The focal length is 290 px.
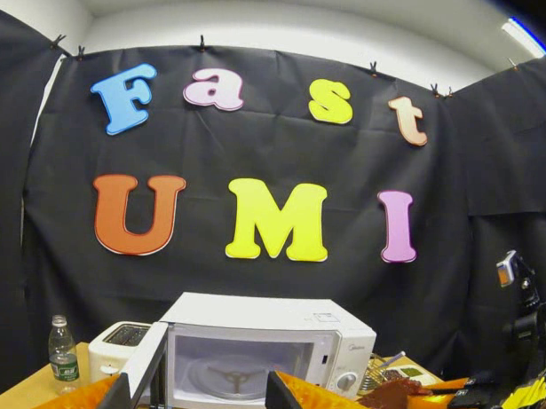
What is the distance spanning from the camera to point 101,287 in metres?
0.743

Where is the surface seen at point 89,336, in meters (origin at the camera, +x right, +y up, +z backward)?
(-0.604, -0.493, -0.702)

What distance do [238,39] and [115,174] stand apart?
0.827m

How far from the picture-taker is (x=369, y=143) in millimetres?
1028

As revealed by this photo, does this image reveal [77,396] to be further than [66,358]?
No

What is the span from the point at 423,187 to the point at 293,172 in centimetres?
53.1

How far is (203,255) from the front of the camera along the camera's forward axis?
0.834 metres

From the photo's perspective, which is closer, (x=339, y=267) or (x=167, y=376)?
(x=167, y=376)

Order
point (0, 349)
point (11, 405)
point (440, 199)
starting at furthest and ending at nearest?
point (440, 199)
point (0, 349)
point (11, 405)

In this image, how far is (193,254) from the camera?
0.829 m

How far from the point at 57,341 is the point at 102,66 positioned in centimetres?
110.4

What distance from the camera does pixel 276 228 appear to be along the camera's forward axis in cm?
89.6

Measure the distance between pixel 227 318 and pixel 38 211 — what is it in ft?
2.605

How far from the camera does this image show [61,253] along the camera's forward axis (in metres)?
0.723

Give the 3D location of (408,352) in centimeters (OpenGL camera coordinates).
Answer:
(57.4, -59.9, -87.7)

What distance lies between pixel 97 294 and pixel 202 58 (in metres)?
1.063

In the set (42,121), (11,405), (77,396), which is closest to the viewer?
(77,396)

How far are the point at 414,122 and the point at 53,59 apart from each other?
153.5cm

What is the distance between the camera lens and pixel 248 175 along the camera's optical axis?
0.920m

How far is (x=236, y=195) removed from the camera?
89.5cm

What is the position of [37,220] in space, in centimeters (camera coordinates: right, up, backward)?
(-77.8, -2.4, -71.3)

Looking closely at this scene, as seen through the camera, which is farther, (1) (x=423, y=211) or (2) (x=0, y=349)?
(1) (x=423, y=211)

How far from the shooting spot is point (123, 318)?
0.737 metres
